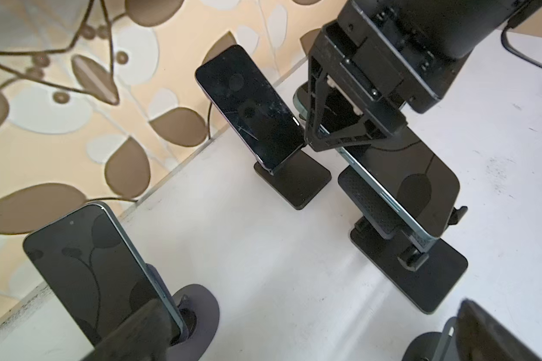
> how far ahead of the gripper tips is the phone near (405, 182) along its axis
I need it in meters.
About 0.121 meters
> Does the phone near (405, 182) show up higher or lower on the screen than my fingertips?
Higher
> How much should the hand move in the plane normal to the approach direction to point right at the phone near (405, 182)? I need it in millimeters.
Right 71 millimeters, down 28 millimeters
